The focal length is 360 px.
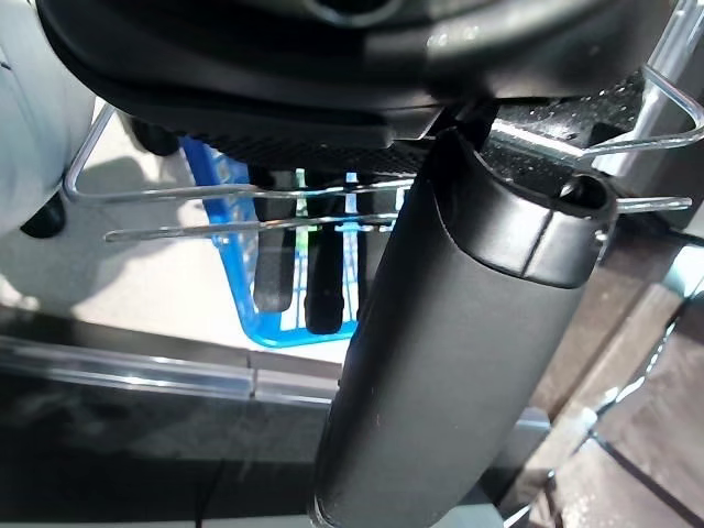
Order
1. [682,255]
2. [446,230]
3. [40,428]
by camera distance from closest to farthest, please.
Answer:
[446,230] → [40,428] → [682,255]

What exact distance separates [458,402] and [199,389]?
526 millimetres

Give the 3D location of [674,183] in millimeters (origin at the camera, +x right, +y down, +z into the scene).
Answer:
(520, -125, 586)

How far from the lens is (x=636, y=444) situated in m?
0.778

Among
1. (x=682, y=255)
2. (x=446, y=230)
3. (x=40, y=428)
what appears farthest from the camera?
(x=682, y=255)

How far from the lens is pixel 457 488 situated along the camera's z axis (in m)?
0.076

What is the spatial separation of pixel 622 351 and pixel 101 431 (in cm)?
92.2

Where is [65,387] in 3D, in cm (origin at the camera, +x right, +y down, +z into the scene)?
(-37.2, 16.2, 44.5)

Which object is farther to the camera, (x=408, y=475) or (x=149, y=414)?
(x=149, y=414)

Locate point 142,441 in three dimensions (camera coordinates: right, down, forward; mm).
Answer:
(-308, 258, 500)

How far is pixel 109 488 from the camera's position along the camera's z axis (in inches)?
20.13

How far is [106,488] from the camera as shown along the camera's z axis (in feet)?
1.671

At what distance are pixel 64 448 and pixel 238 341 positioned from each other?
0.849ft

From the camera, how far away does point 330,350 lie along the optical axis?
657 mm

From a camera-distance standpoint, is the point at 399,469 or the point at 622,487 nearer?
the point at 399,469

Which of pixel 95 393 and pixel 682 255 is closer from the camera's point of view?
pixel 95 393

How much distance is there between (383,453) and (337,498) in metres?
0.018

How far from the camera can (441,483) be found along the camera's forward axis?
74mm

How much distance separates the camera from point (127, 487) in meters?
0.521

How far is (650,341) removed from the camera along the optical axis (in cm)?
73.9

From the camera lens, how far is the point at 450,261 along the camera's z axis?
0.188 ft

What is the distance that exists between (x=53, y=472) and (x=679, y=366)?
3.739ft

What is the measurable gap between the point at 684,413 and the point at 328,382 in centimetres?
74.8
